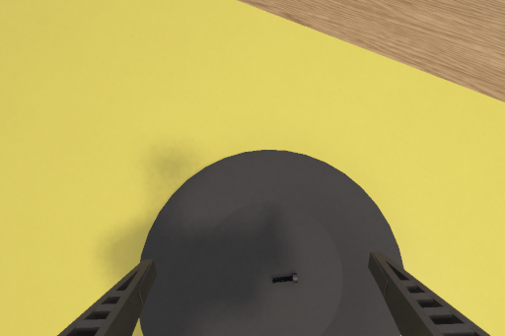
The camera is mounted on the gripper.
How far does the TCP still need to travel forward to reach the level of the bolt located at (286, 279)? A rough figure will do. 11 cm
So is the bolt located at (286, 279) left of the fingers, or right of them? Right
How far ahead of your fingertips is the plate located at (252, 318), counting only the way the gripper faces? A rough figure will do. 9 cm
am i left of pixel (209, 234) No
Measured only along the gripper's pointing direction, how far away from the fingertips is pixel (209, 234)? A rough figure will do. 15 cm
